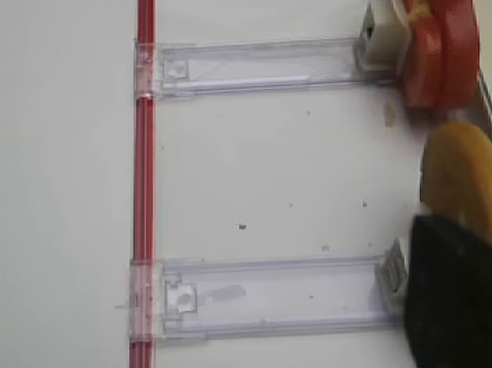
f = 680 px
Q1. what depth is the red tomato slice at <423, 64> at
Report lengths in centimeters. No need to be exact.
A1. ~34 cm.

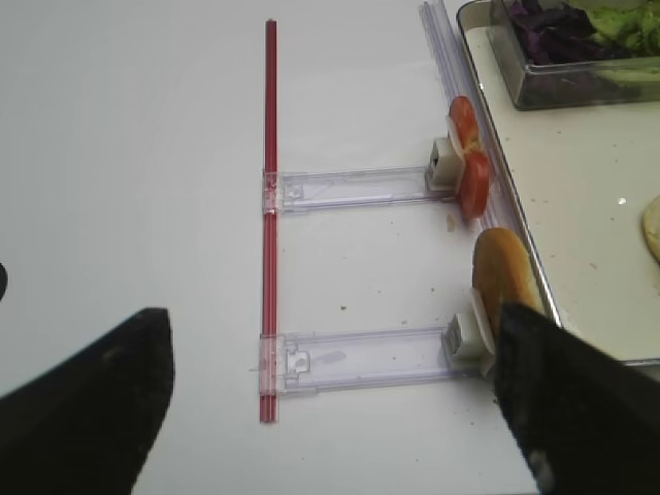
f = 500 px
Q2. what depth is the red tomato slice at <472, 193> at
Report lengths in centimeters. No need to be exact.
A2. ~35 cm.

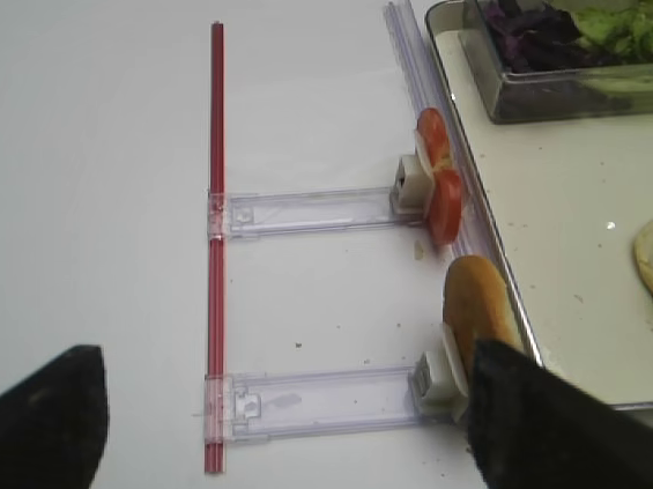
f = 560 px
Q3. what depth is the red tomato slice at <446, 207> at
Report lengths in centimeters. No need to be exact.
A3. ~34 cm.

